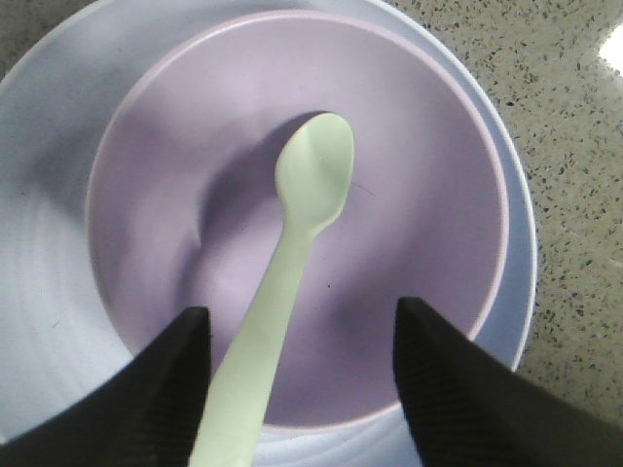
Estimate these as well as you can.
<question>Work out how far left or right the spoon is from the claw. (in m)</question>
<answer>0.006 metres right</answer>
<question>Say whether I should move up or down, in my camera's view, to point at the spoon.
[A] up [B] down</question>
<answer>A</answer>
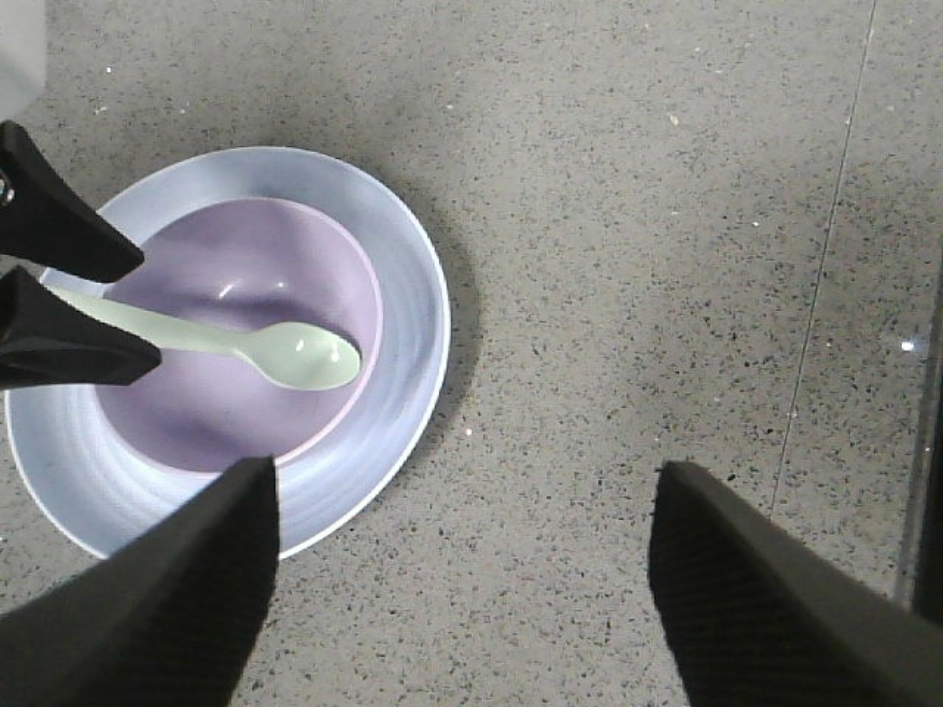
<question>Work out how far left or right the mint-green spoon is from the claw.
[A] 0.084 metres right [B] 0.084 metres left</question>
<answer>B</answer>
